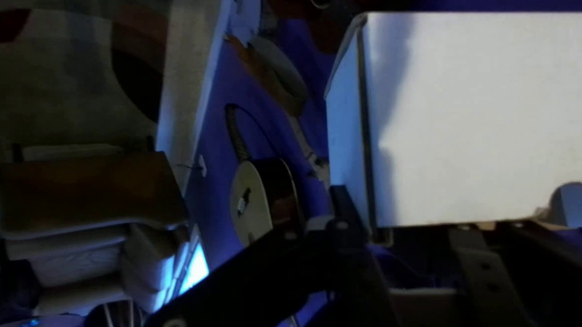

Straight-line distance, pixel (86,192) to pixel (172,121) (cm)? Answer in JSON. {"result_cm": 64.6}
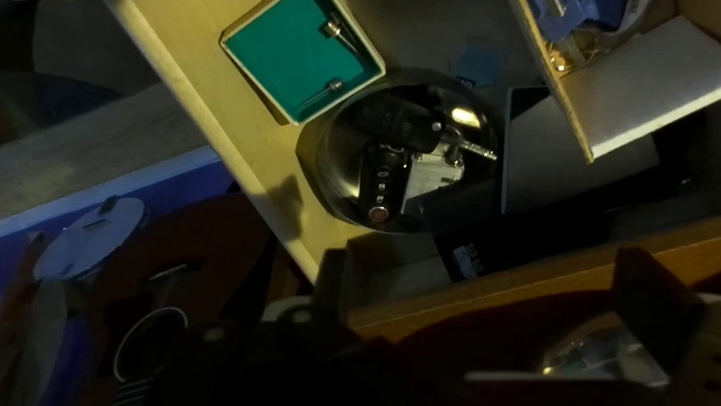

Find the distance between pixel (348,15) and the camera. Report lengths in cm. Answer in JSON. {"result_cm": 28.6}
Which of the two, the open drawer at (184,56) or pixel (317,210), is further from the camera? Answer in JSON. {"result": "pixel (317,210)"}
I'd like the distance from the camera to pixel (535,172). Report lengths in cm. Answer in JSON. {"result_cm": 33.4}
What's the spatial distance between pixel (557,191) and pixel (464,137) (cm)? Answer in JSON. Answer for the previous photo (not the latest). {"result_cm": 3.4}
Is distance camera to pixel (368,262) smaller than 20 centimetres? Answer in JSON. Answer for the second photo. {"result": false}
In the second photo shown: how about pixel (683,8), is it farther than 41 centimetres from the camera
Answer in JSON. {"result": false}
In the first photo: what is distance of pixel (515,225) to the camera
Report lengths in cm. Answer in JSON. {"result_cm": 11.8}
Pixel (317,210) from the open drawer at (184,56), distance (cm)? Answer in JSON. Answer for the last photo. {"result_cm": 14.6}
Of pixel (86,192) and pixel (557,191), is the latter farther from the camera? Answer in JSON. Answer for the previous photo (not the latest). {"result": false}
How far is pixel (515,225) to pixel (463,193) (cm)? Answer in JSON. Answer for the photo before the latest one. {"result_cm": 2.1}
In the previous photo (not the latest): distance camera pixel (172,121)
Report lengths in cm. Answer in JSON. {"result_cm": 232.4}
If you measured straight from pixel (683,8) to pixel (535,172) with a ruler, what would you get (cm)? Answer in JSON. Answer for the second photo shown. {"result_cm": 12.5}
